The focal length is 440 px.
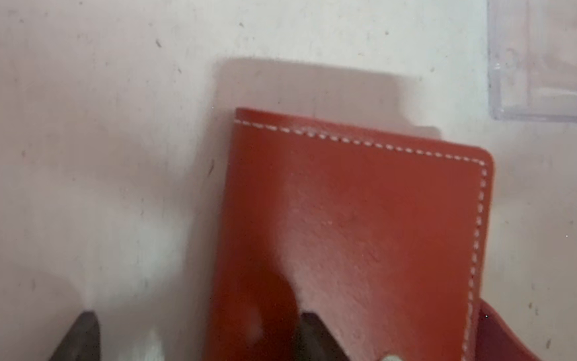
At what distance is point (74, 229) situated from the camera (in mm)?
92

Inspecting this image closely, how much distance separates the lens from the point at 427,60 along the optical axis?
14.7cm

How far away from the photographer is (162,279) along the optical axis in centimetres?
10.7

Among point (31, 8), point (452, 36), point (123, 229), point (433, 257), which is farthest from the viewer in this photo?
point (452, 36)

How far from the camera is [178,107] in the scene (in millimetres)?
101

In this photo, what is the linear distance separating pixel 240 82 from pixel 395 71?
5.3 cm

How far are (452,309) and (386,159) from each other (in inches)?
1.56

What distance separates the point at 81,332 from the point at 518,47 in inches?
6.57

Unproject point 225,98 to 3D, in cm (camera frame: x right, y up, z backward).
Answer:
(-1.6, 1.9, -10.8)

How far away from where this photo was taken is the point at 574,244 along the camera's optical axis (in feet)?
0.691

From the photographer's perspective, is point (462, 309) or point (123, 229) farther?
point (462, 309)

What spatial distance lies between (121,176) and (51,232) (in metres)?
0.018

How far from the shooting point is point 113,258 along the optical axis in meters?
0.099

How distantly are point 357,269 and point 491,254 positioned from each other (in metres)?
0.085

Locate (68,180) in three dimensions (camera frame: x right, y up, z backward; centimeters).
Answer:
(-4.7, 0.0, -9.0)

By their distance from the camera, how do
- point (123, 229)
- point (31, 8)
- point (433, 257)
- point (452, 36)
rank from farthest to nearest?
point (452, 36) > point (433, 257) > point (123, 229) > point (31, 8)

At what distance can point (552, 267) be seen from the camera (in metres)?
0.203

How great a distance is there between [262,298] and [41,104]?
6.2cm

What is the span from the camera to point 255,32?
109mm

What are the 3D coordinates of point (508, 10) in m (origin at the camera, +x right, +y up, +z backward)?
(0.076, 0.057, -0.168)

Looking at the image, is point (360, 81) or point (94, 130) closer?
point (94, 130)

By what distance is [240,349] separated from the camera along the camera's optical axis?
0.344 ft

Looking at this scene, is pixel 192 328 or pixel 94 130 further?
pixel 192 328
